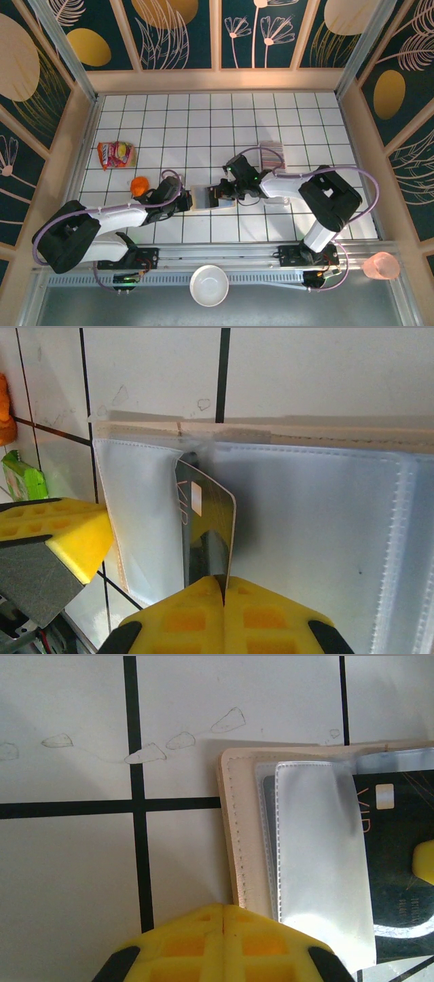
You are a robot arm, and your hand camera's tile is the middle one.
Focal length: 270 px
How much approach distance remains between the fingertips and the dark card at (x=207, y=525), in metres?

0.015 metres

